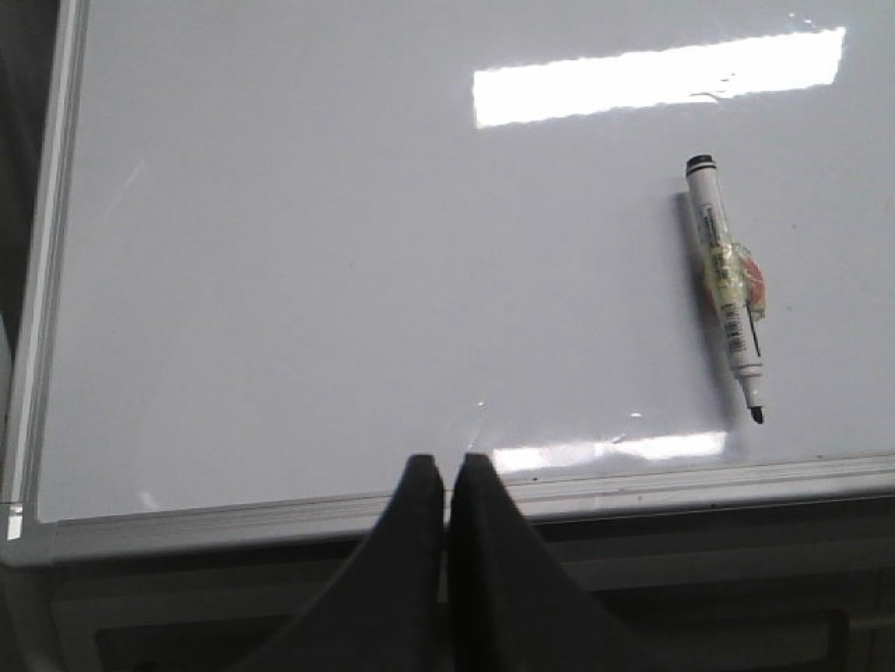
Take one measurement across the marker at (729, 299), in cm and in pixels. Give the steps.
True size ≈ 13.5 cm
Opposite edges: (700, 156), (754, 418)
Size in the image = √((754 - 700)² + (418 - 156)²) = 268 px
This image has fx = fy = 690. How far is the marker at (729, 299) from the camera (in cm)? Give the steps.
Depth = focal length · true size / size in the image = 690 · 13.5 / 268 = 34.8 cm
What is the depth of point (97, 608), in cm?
35.8
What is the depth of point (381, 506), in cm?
33.2
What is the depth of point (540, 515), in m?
0.33
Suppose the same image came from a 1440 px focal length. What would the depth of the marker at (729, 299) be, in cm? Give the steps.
Depth = focal length · true size / size in the image = 1440 · 13.5 / 268 = 72.5 cm
